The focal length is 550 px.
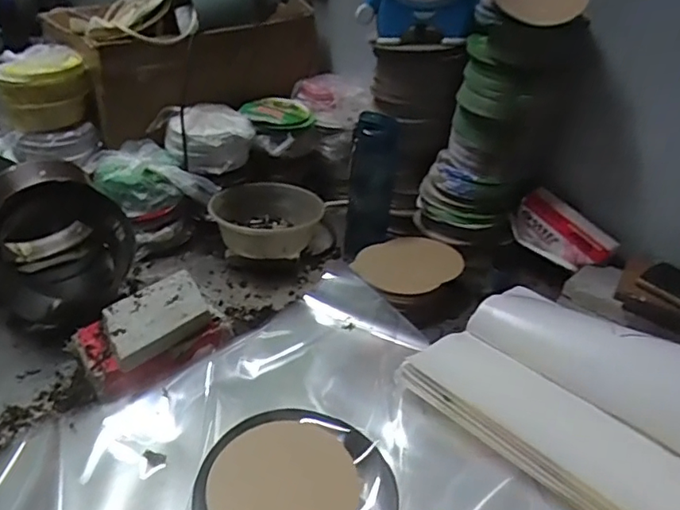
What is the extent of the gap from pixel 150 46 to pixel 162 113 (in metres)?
0.123

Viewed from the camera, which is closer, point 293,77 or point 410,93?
point 410,93

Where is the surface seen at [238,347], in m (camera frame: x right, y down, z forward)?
(-0.145, 0.132, 0.775)

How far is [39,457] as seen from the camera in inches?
23.54

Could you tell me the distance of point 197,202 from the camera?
98.9cm

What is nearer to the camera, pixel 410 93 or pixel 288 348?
pixel 288 348

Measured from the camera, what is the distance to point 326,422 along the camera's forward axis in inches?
22.45

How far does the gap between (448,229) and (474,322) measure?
20.0 centimetres

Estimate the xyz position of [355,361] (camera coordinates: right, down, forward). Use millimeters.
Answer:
(21, 150, 783)

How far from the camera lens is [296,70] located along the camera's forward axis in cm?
117.9

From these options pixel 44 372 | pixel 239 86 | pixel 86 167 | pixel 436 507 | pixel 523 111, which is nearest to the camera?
pixel 436 507

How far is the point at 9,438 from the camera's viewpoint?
0.647m

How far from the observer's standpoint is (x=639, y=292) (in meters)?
0.801

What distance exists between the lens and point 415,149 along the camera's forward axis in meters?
0.990

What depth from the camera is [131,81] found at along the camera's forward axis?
1043 millimetres

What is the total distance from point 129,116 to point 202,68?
0.176 m

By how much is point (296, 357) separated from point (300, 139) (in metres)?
0.481

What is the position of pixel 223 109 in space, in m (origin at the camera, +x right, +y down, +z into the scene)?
(-0.226, -0.283, 1.055)

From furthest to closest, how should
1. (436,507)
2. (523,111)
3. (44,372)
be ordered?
(523,111), (44,372), (436,507)

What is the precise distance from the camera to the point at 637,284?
0.803 meters

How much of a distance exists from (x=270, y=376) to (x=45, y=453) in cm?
29.5

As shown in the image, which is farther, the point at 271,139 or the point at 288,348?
the point at 271,139

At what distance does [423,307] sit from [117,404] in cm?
46.1
